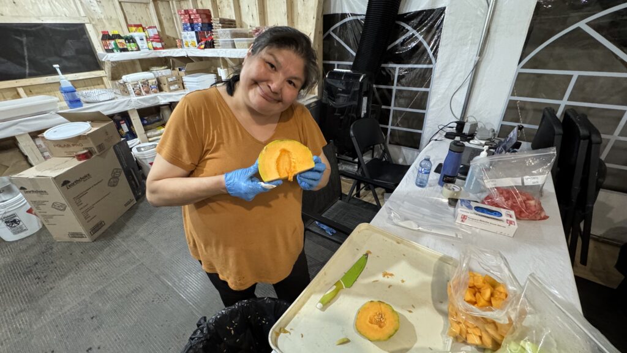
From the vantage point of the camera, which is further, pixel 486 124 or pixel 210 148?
pixel 486 124

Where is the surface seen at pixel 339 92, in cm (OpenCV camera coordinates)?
(28, -90, 253)

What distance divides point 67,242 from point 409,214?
2.98 metres

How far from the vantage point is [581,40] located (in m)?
1.83

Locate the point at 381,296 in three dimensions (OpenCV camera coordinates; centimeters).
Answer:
(22, 39, 76)

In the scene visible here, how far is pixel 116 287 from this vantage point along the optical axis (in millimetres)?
1773

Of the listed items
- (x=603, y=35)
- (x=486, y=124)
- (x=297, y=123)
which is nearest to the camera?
(x=297, y=123)

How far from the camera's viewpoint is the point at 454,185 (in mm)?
1346

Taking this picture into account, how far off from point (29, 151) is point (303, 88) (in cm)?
295

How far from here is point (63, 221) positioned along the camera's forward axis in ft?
6.89

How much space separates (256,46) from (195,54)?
2740 millimetres

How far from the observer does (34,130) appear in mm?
2119

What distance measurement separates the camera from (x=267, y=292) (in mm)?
1766

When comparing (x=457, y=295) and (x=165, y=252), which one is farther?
(x=165, y=252)

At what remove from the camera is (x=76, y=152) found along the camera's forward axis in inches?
85.3

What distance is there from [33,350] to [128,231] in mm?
1043

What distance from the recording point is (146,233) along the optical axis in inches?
90.7

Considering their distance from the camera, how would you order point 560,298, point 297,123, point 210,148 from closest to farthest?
point 560,298 → point 210,148 → point 297,123

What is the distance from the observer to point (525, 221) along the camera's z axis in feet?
3.83

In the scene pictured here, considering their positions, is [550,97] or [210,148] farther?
[550,97]

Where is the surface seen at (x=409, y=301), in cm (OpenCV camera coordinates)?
(30, 40, 74)

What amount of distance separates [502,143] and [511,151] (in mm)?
183

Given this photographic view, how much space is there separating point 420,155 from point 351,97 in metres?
0.96
